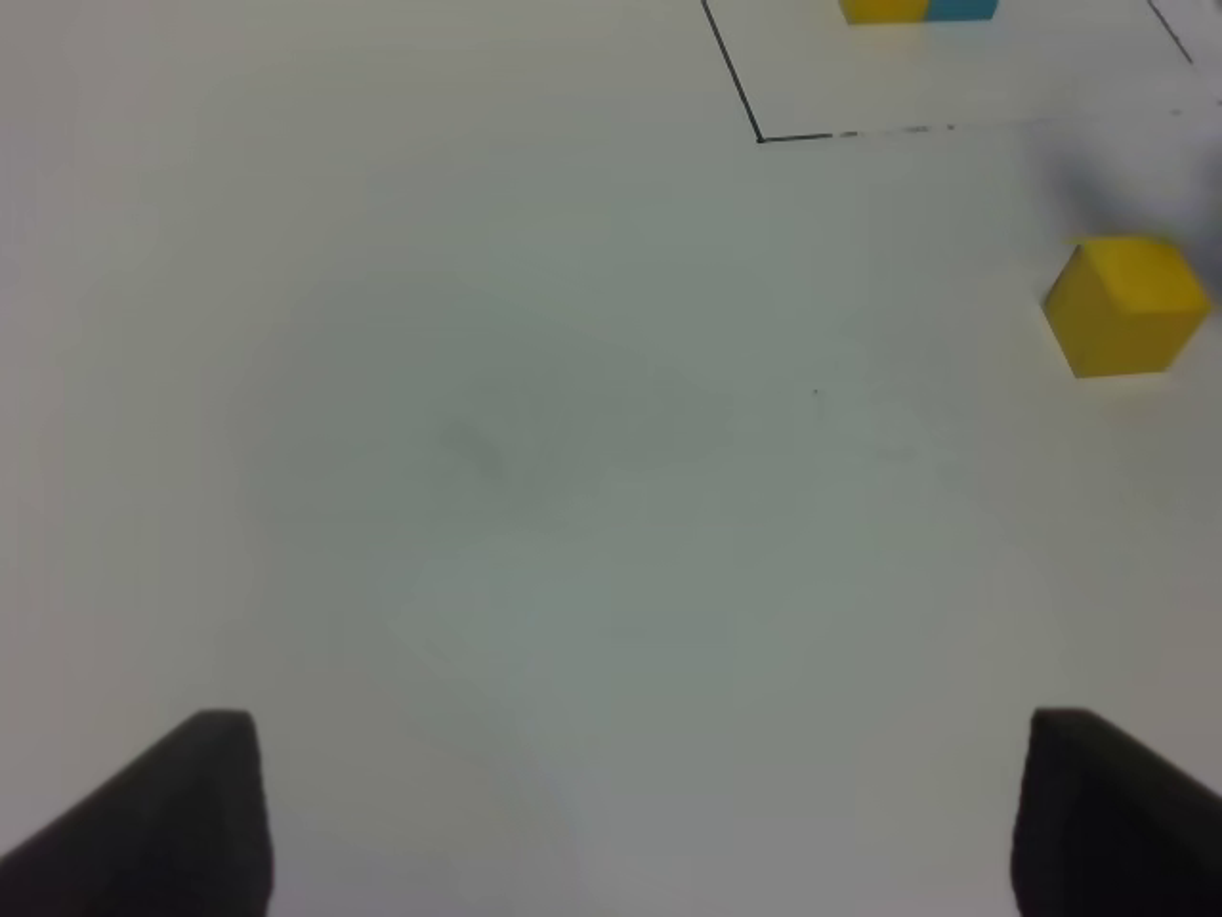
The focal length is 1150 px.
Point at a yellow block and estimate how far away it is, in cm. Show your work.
Location: (1127, 304)
Edges: (1126, 237), (1126, 373)
Span in the image = 373 - 237 = 136 px
Real span ≈ 5.2 cm
Distance from the camera = focal length · real span / span in the image = 1150 · 5.2 / 136 = 44.0 cm
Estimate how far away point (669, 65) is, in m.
0.552
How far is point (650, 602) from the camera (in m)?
0.391
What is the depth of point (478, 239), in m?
0.477
